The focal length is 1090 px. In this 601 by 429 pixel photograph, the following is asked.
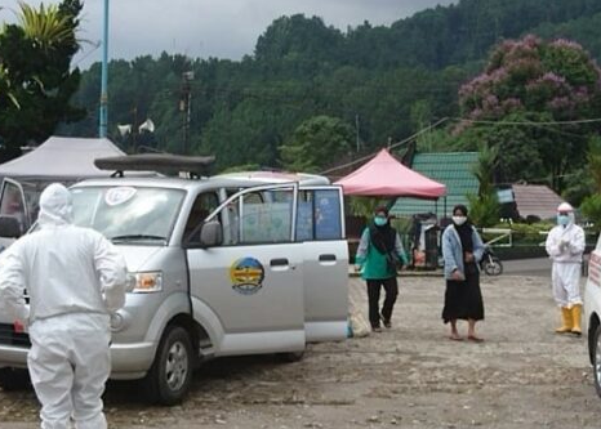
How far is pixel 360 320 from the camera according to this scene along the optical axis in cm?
1562

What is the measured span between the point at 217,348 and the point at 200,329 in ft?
0.75

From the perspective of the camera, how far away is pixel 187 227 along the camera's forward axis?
9338mm

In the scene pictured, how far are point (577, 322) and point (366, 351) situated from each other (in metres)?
3.31

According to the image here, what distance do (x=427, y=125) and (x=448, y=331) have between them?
66162 mm

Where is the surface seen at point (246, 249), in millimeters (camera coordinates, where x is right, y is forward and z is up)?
(-477, 9680, -311)

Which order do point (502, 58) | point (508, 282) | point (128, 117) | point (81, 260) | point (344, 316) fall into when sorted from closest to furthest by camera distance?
point (81, 260) < point (344, 316) < point (508, 282) < point (502, 58) < point (128, 117)

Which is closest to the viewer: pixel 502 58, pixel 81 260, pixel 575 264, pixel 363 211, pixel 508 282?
pixel 81 260

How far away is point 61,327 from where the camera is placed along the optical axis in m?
5.76

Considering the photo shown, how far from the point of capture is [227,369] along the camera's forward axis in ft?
35.4

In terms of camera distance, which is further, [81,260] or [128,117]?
[128,117]

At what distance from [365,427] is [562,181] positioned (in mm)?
55561

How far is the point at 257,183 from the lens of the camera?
33.8 ft

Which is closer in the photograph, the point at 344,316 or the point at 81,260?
the point at 81,260

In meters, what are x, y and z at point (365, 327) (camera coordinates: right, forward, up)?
(0.87, 14.49, -1.51)

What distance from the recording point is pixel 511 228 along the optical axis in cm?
3556

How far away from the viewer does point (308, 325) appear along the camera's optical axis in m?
10.7

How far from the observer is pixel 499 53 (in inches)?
2532

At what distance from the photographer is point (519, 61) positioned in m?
62.1

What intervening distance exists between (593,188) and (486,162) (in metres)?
14.4

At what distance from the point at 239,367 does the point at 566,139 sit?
53.8 metres

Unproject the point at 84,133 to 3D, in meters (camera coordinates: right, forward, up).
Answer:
(-15.26, 76.46, 5.74)

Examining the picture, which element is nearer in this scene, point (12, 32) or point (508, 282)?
point (508, 282)
